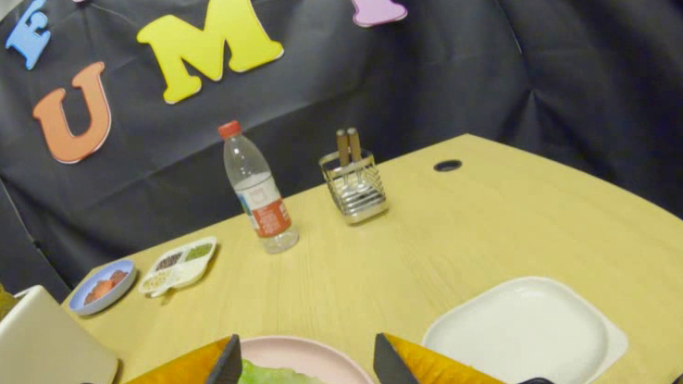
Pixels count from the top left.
The camera sees the white tray at pixel column 528, row 332 at a depth of 17 cm.
Out of the spot at column 389, row 277 and the spot at column 196, row 51, closest to the camera is the spot at column 389, row 277.
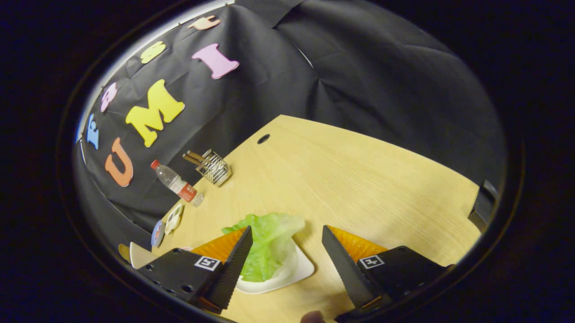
The camera sees the pale wooden table at pixel column 359, row 179 at a depth of 18 cm.
Out of the spot at column 299, row 255 and the spot at column 234, row 76, closest to the camera is the spot at column 299, row 255.
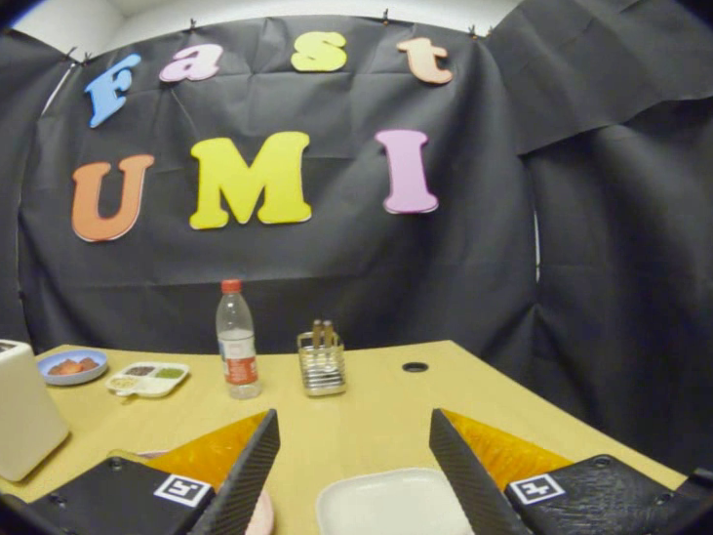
The camera sees the wooden table at pixel column 376, row 405 at a depth of 45 cm.
Out of the spot at column 349, row 261 and the bottle at pixel column 236, row 340, closest to the camera is the bottle at pixel column 236, row 340.
